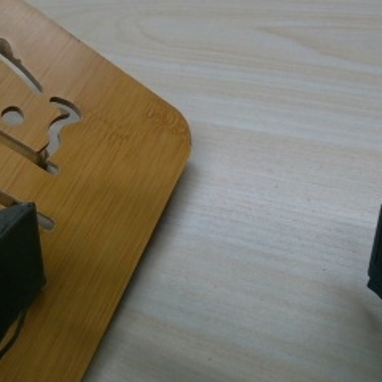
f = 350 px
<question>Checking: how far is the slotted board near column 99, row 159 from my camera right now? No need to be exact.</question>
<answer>~10 cm</answer>
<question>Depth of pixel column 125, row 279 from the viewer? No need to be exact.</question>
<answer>~9 cm</answer>
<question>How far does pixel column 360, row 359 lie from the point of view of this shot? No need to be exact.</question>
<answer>~10 cm</answer>
